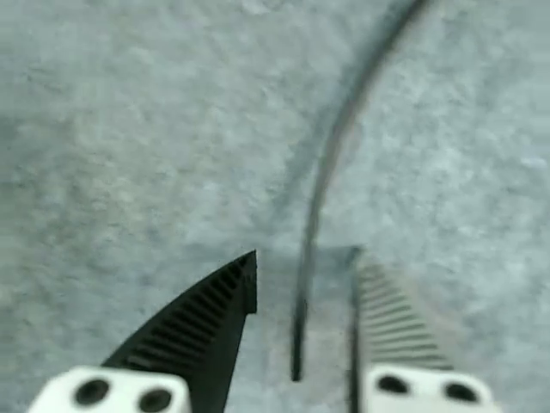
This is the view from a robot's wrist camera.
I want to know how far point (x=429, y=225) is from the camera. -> 109 mm
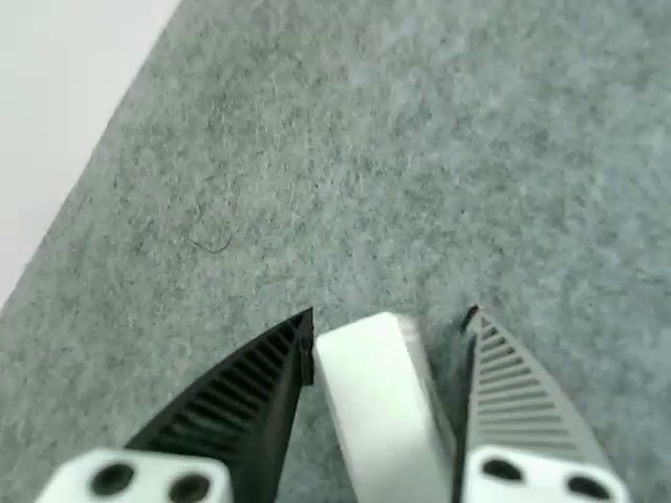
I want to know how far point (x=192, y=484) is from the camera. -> 73 mm
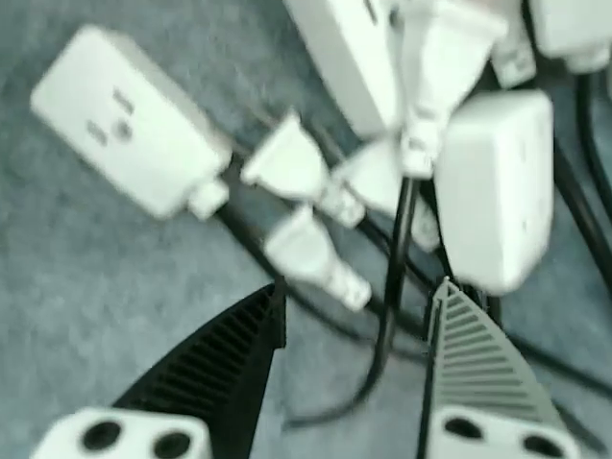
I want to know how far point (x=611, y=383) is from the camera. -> 164 mm
